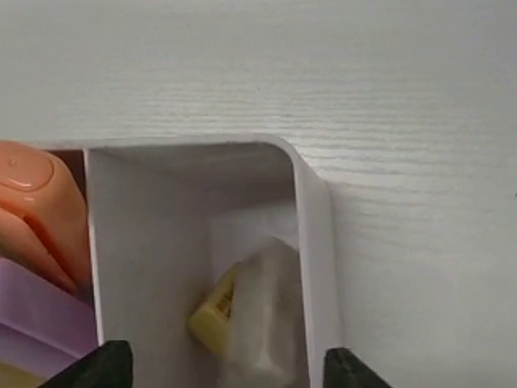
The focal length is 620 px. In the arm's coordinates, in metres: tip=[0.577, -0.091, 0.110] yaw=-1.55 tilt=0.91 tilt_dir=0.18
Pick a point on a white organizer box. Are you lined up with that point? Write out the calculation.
White organizer box: at (180, 205)
Going straight down, the gripper lands at: (256, 342)
Gap right in the picture: about -0.023 m
Gap up in the picture: about 0.042 m
Picture right, in the arm's axes = (cos(yaw), sin(yaw)) = (cos(-1.55), sin(-1.55)) = (0.021, -1.000)
Picture up, in the arm's axes = (-sin(yaw), cos(yaw)) = (1.000, 0.021)
Move = gap right * picture right + gap up * picture up = -0.023 * (0.021, -1.000) + 0.042 * (1.000, 0.021) = (0.042, 0.024) m
Target = tip + move = (0.577, -0.091) + (0.042, 0.024) = (0.619, -0.067) m
Distance to move = sqrt(0.042^2 + 0.024^2) = 0.048 m
Lined up (within 0.02 m)? 0.048 >= 0.02, so no
